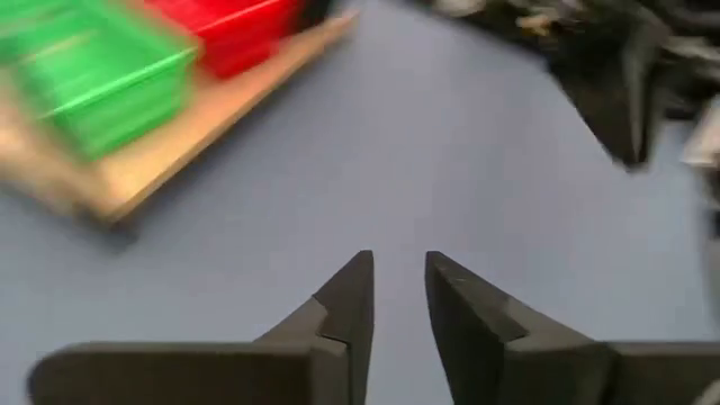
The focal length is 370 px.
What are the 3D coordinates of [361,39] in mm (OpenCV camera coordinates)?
(-2, -247, 540)

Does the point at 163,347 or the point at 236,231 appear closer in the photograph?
the point at 163,347

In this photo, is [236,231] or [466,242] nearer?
[236,231]

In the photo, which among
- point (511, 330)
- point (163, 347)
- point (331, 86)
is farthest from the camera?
point (331, 86)

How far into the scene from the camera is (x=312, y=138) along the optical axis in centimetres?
40.6

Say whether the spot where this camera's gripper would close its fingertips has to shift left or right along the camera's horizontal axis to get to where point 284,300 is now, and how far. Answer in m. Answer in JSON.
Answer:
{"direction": "left", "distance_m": 0.074}

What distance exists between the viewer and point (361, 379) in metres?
0.086

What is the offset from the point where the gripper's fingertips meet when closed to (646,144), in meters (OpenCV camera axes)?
(0.147, -0.053, 0.091)

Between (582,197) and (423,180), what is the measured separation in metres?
0.201

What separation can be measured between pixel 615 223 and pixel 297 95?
40.5 cm

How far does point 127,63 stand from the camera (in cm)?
33.4

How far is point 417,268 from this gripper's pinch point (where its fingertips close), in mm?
234

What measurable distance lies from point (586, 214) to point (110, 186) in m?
0.476

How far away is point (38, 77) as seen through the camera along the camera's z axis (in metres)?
0.305

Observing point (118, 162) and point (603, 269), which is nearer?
point (118, 162)

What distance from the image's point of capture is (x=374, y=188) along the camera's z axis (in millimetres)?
382

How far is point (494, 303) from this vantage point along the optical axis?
0.071 metres

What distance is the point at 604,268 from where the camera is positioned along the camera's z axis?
14.81 inches

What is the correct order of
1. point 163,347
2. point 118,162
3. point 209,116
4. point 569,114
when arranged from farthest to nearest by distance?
point 569,114, point 209,116, point 118,162, point 163,347

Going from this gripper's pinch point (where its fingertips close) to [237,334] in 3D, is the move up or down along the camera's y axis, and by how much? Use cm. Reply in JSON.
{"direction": "down", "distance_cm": 7.8}

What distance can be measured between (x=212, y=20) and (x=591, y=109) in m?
0.304

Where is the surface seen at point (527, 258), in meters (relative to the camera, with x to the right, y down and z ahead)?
(0.166, 0.053, 0.368)

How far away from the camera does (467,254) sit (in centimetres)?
35.6

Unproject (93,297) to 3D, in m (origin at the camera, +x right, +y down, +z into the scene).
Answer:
(-0.201, 0.068, 0.269)

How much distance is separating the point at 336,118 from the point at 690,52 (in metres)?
0.314

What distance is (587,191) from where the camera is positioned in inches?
17.44

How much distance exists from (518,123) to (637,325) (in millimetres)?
279
